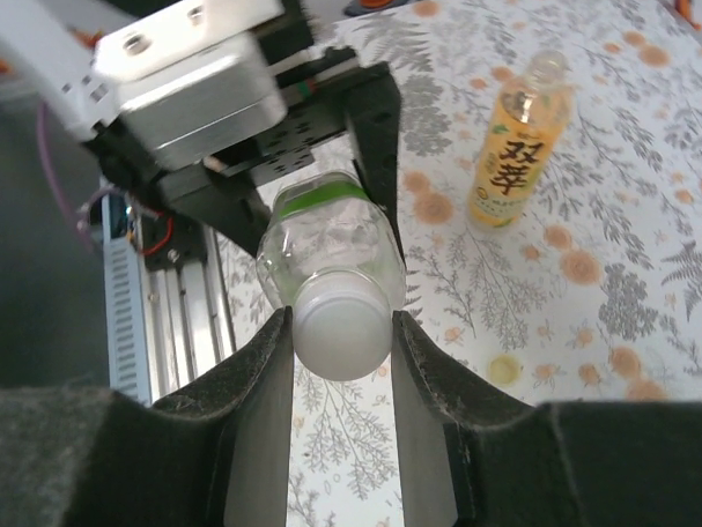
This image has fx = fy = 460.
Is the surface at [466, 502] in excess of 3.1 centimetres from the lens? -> yes
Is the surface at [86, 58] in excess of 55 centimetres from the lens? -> no
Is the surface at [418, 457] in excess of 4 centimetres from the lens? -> yes
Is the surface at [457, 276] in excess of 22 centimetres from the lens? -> yes
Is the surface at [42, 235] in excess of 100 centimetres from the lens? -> no
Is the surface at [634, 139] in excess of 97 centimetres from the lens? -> no
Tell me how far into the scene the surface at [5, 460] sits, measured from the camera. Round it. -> 3 centimetres from the camera.
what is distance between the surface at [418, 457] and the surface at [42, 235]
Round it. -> The distance is about 61 centimetres.
